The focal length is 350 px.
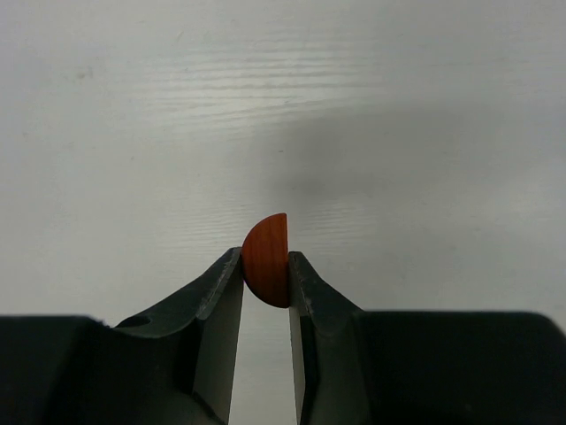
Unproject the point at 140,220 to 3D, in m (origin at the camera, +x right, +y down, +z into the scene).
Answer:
(-0.099, 0.001, 0.245)

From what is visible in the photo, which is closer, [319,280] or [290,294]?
[319,280]

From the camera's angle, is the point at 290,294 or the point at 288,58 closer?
the point at 290,294

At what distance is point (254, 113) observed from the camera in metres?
0.219

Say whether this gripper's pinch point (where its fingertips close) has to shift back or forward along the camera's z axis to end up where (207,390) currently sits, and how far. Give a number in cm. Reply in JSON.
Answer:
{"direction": "back", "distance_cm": 7.4}

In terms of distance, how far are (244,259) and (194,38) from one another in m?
0.152

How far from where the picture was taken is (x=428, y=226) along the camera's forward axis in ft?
0.765

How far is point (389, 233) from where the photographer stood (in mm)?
236

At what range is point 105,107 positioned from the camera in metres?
0.224

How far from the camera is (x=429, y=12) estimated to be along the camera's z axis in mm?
197

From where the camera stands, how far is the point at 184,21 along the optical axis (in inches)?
8.14

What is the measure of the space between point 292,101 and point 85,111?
0.447 ft

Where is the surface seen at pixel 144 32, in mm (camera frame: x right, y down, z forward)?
(-83, -114, 210)

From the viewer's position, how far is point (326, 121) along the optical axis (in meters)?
0.218

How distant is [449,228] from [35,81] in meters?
0.290

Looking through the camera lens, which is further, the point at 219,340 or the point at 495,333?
the point at 219,340

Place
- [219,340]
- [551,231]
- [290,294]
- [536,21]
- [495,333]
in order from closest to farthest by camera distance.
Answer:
1. [495,333]
2. [219,340]
3. [290,294]
4. [536,21]
5. [551,231]

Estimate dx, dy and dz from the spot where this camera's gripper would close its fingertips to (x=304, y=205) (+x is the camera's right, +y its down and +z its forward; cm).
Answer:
(2.3, -2.5, 8.5)

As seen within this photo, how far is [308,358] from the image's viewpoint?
73mm

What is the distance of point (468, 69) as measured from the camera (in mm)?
204

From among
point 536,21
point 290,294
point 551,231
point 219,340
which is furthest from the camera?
point 551,231

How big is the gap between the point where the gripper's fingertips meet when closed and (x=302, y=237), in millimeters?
94

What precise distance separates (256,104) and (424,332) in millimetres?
204

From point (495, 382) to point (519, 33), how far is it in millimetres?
239

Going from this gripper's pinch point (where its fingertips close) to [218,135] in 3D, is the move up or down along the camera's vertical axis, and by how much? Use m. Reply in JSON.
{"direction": "up", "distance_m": 0.071}

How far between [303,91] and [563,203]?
18.4 cm

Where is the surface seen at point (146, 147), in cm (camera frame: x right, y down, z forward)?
(-8.9, -4.7, 23.0)
